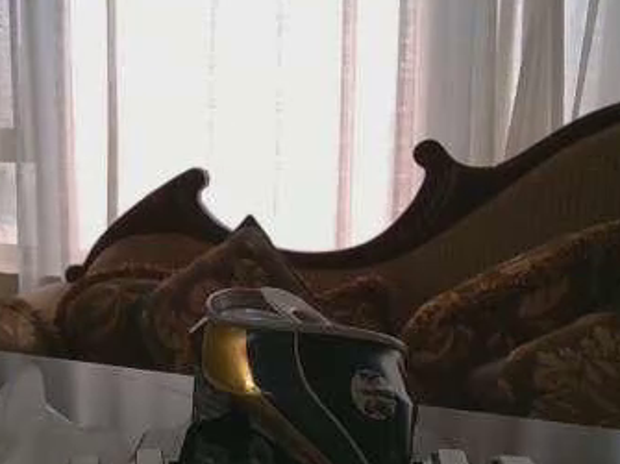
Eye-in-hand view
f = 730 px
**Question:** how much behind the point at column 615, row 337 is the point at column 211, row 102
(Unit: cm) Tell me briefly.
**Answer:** Around 114 centimeters, I think.

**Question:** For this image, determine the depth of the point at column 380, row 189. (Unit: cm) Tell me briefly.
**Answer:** Maybe 222 centimeters.

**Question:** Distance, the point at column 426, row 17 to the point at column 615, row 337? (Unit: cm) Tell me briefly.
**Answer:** It's about 126 centimeters.

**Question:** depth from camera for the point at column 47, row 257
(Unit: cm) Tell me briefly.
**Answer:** 252 centimeters.

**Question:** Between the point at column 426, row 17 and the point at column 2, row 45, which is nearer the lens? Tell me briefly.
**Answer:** The closer one is the point at column 426, row 17.

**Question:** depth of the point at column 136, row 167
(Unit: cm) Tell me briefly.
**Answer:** About 239 centimeters.

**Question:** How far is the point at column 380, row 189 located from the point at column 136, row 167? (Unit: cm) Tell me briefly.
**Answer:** roughly 81 centimeters

